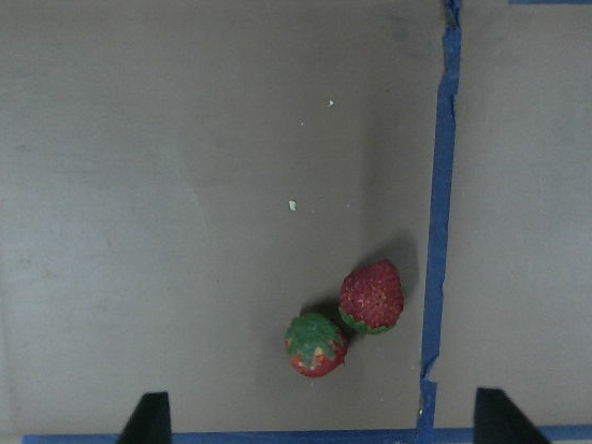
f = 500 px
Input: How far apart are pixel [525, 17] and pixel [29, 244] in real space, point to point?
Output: roughly 27.3 centimeters
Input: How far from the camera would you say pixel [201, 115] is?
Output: roughly 24.5 centimeters
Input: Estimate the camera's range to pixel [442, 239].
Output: roughly 26.5 centimeters
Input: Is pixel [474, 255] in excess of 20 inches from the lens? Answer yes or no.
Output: no
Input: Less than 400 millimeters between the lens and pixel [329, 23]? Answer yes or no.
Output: yes
